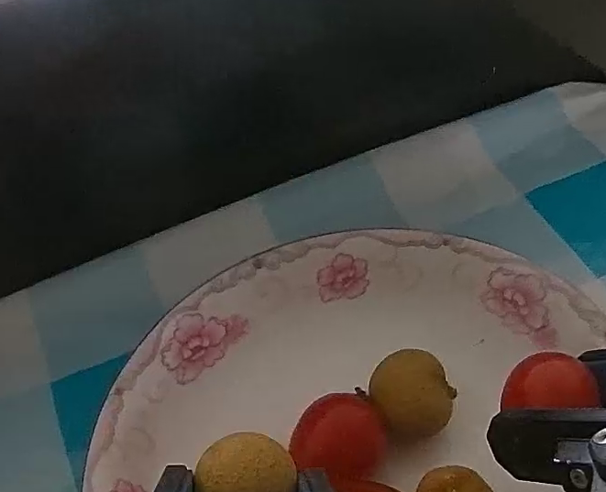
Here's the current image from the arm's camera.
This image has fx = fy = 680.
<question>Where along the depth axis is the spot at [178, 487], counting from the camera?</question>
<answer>13.0 cm</answer>
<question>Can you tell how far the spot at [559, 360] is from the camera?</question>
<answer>16.6 cm</answer>
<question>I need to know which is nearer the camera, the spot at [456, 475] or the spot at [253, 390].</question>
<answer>the spot at [456, 475]</answer>
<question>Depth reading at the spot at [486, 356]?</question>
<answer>24.0 cm</answer>
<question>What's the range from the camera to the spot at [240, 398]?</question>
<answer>23.6 cm</answer>
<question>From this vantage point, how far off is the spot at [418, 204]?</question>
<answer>30.7 cm</answer>
